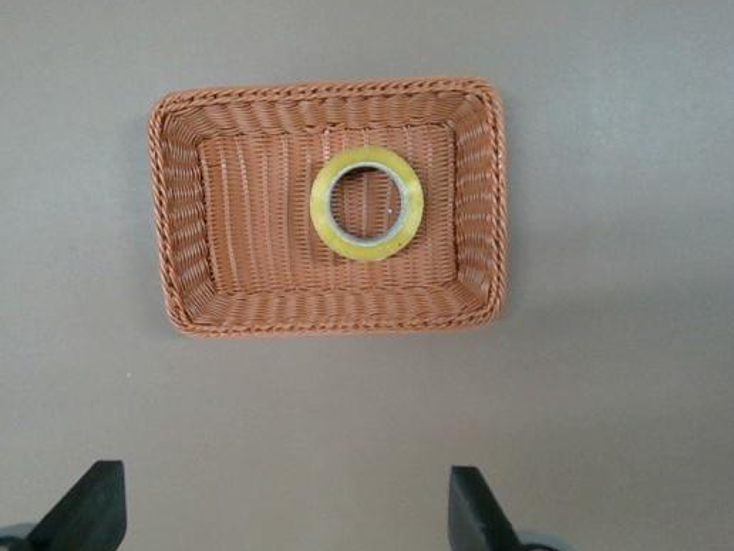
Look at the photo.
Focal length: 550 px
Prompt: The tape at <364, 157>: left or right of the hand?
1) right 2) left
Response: 1

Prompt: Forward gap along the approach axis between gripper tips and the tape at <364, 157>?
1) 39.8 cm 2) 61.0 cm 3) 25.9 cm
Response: 1

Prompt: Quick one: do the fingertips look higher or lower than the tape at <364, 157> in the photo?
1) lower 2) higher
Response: 1

